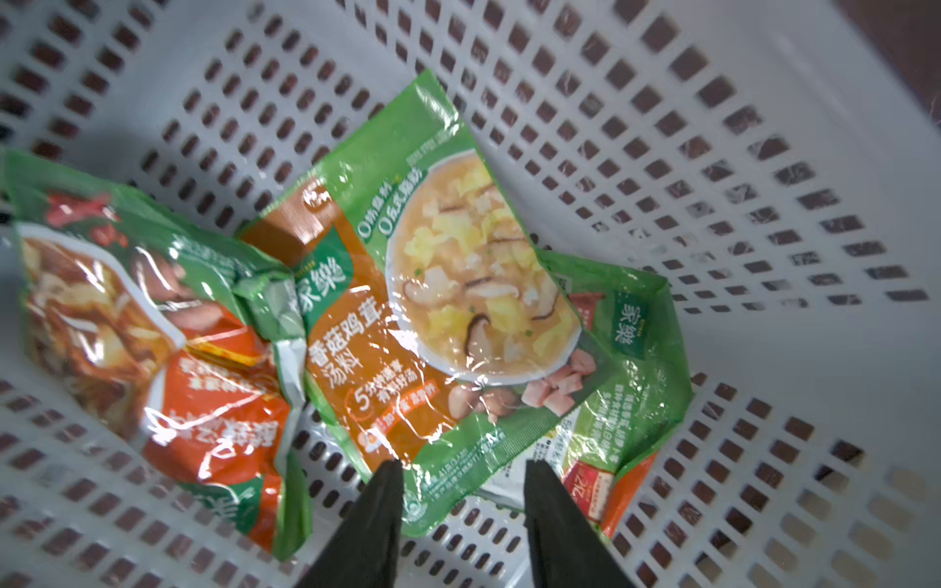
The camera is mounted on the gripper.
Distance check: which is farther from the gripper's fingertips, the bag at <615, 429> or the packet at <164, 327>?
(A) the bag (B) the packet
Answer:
(B) the packet
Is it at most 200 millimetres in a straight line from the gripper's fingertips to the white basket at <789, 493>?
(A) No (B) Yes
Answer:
(B) Yes
